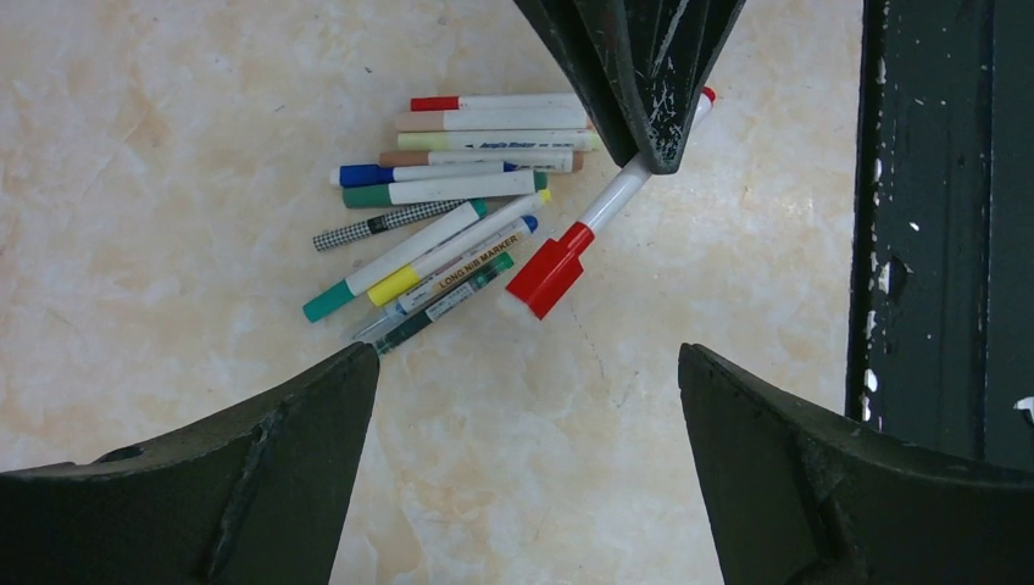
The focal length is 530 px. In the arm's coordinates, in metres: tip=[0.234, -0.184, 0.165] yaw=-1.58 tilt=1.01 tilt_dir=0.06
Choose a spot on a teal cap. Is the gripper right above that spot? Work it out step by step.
Teal cap: pixel (335, 297)
Spot straight below the gripper: (555, 363)
Error right in the picture ≈ -0.125 m
Error up in the picture ≈ 0.037 m
Picture right, in the arm's axes = (cos(yaw), sin(yaw)) = (cos(-1.58), sin(-1.58)) = (-0.009, -1.000)
Picture up, in the arm's axes = (-sin(yaw), cos(yaw)) = (1.000, -0.009)
Move = error right × picture right + error up × picture up = -0.125 × (-0.009, -1.000) + 0.037 × (1.000, -0.009) = (0.038, 0.125) m
Target = tip + move = (0.234, -0.184) + (0.038, 0.125) = (0.272, -0.059) m
Length of the move = √(0.038² + 0.125²) = 0.131 m
Lined up (within 0.02 m)? 0.131 ≥ 0.02, so no
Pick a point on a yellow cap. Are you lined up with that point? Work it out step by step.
Yellow cap: pixel (385, 291)
Spot straight below the gripper: (555, 363)
Error right in the picture ≈ -0.097 m
Error up in the picture ≈ 0.041 m
Picture right, in the arm's axes = (cos(yaw), sin(yaw)) = (cos(-1.58), sin(-1.58)) = (-0.009, -1.000)
Picture up, in the arm's axes = (-sin(yaw), cos(yaw)) = (1.000, -0.009)
Move = error right × picture right + error up × picture up = -0.097 × (-0.009, -1.000) + 0.041 × (1.000, -0.009) = (0.042, 0.097) m
Target = tip + move = (0.234, -0.184) + (0.042, 0.097) = (0.276, -0.087) m
Length of the move = √(0.042² + 0.097²) = 0.106 m
Lined up (within 0.02 m)? 0.106 ≥ 0.02, so no
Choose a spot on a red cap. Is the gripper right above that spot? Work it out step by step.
Red cap: pixel (550, 271)
Spot straight below the gripper: (555, 363)
Error right in the picture ≈ 0.006 m
Error up in the picture ≈ 0.028 m
Picture right, in the arm's axes = (cos(yaw), sin(yaw)) = (cos(-1.58), sin(-1.58)) = (-0.009, -1.000)
Picture up, in the arm's axes = (-sin(yaw), cos(yaw)) = (1.000, -0.009)
Move = error right × picture right + error up × picture up = 0.006 × (-0.009, -1.000) + 0.028 × (1.000, -0.009) = (0.028, -0.006) m
Target = tip + move = (0.234, -0.184) + (0.028, -0.006) = (0.262, -0.190) m
Length of the move = √(0.028² + (-0.006)²) = 0.029 m
Lined up (within 0.02 m)? 0.029 ≥ 0.02, so no
